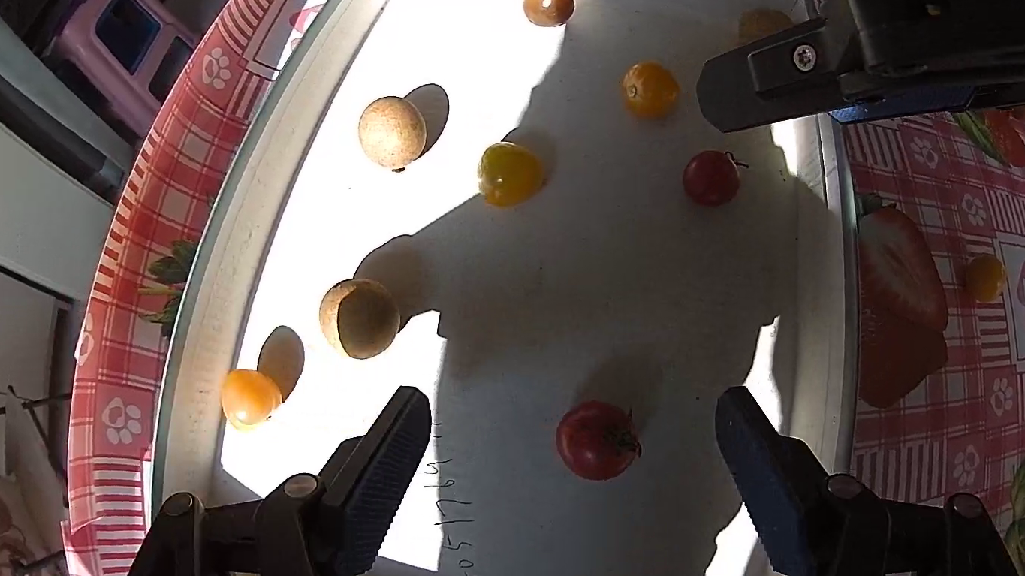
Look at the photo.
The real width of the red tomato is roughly 0.02 m.
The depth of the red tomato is 0.12 m.
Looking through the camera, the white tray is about 0.12 m away.
